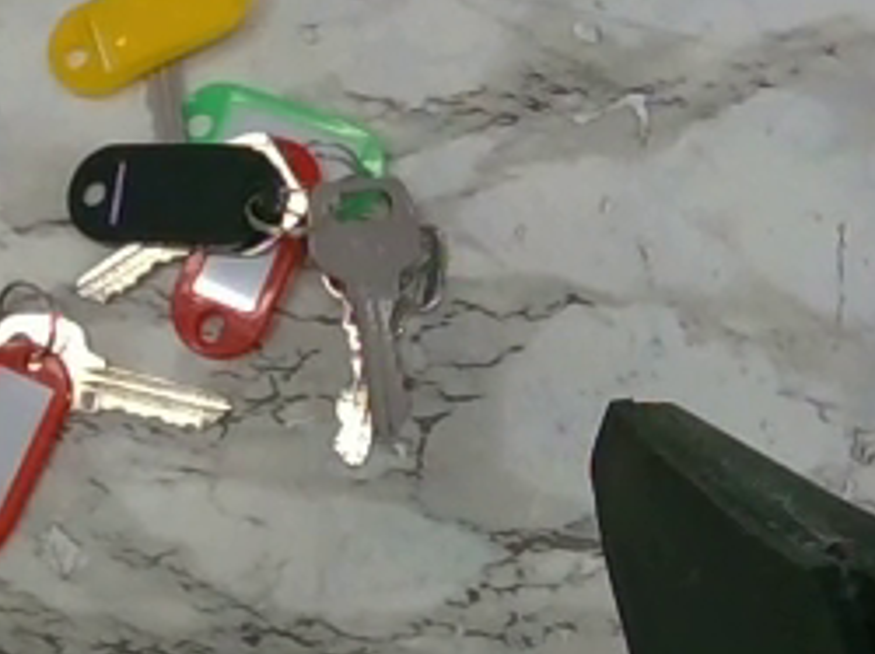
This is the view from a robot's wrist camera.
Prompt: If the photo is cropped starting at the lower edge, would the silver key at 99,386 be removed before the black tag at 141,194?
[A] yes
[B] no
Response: [A]

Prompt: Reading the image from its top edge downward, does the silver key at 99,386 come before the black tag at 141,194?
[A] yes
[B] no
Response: [B]

